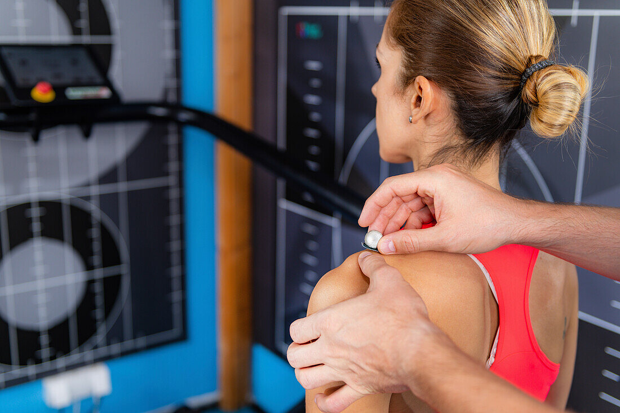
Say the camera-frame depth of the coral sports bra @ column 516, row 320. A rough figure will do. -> about 39 in
